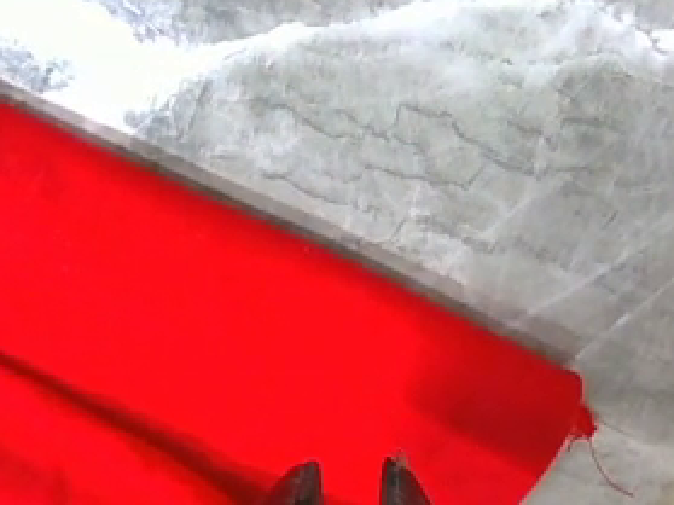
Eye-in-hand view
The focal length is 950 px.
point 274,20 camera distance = 15.5 cm
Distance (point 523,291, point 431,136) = 3.2 cm
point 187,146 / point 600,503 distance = 10.5 cm
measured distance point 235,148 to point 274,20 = 2.3 cm
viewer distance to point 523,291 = 16.7 cm
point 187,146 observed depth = 16.7 cm
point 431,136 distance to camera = 15.8 cm
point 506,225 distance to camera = 16.2 cm
